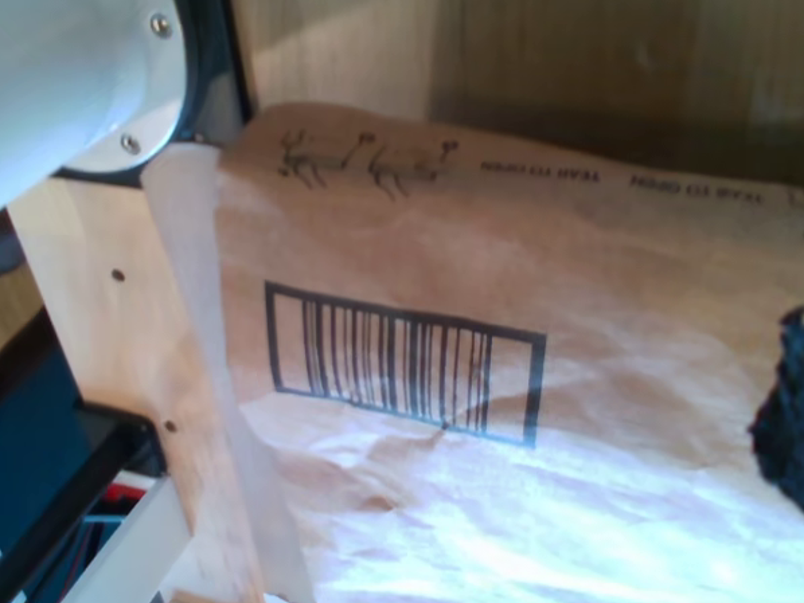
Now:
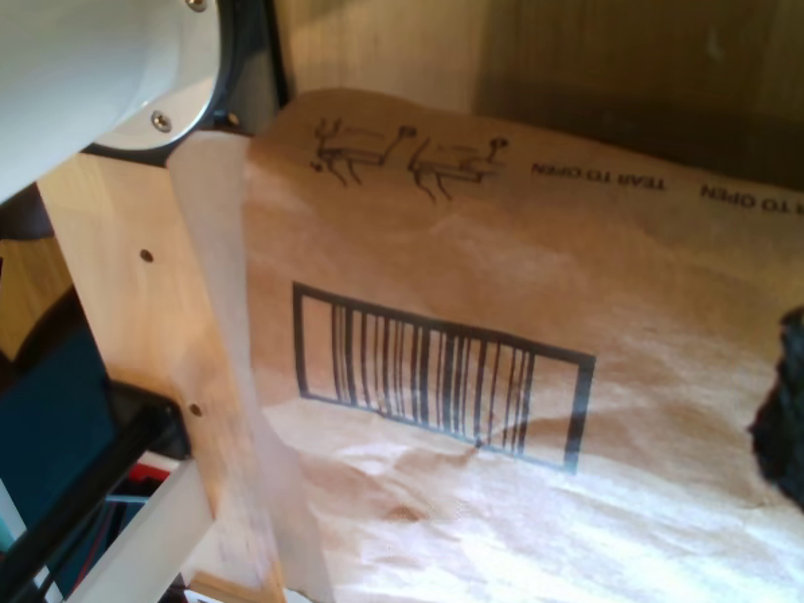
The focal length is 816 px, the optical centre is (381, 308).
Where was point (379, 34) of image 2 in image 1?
[336, 52]
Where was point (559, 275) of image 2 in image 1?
[510, 261]
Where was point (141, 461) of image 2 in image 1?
[117, 480]
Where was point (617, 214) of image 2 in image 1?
[559, 203]
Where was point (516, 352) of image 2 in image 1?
[475, 335]
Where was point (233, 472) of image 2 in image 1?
[209, 486]
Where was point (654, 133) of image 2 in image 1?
[594, 136]
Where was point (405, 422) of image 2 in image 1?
[375, 409]
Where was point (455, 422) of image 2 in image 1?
[422, 406]
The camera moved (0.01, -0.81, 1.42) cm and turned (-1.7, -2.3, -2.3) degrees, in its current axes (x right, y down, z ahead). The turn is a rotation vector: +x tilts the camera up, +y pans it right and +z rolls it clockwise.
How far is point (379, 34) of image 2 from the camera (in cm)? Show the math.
Same point in image 1: (336, 52)
Lens distortion: small
Without the rotation = (336, 52) rotated by (1.7, 2.3, 2.3) degrees = (379, 25)
Shift in y = 25 - 34 = -9 px, too small to triangulate
Estimated depth: about 26.5 cm
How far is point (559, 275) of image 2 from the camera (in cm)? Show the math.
Same point in image 1: (510, 261)
Lens distortion: small
Without the rotation = (510, 261) rotated by (1.7, 2.3, 2.3) degrees = (546, 242)
Shift in y = 242 - 275 = -33 px
Pixels from centre = 242 - 308 = -66 px
Depth = (focal length * move down - pixels from centre * move ahead) / shift = (816 * (-0.81) - (-66) * 1.42) / (-33) = (-660.96 - (-93.72)) / (-33) = -567.24 / (-33) = 17.2 cm
